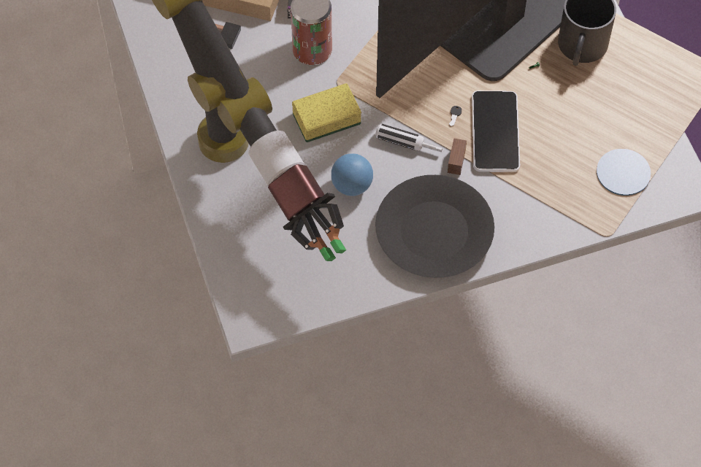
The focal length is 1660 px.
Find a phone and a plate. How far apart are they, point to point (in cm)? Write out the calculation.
Phone: at (495, 131), depth ≈ 267.6 cm
Plate: at (434, 226), depth ≈ 259.6 cm
Difference in the image plane ≈ 18.4 cm
Depth difference = 267.6 - 259.6 = 8.0 cm
Distance = √(difference in the image plane² + depth difference²) = √(18.4² + 8.0²) = 20.1 cm
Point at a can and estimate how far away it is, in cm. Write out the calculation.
Position in the image: (311, 31)
Edge pixels: (291, 32), (331, 32)
Size in pixels = 331 - 291 = 40 px
Actual size ≈ 6.5 cm
Distance from the camera = focal length · actual size / size in pixels = 1660 · 6.5 / 40 = 269.8 cm
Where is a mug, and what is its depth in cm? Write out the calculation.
Position in the image: (586, 29)
Edge pixels: (560, 27), (610, 36)
Size in pixels = √((610 - 560)² + (36 - 27)²) = 51 px
Actual size ≈ 8.3 cm
Distance from the camera = focal length · actual size / size in pixels = 1660 · 8.3 / 51 = 270.2 cm
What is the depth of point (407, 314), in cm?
340.6
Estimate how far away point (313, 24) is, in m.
2.651
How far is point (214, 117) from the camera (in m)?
2.574
